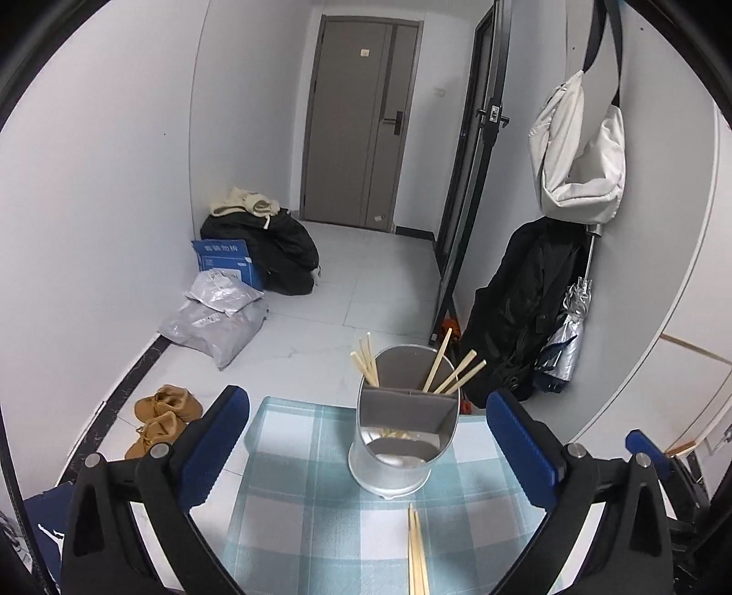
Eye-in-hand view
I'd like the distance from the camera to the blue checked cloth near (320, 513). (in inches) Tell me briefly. The blue checked cloth near (320, 513) sits about 11.3 inches away.
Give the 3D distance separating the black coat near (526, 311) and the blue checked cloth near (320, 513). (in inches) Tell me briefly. About 18.4 inches, straight-line.
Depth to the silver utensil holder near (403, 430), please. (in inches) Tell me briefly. Close to 12.4 inches.
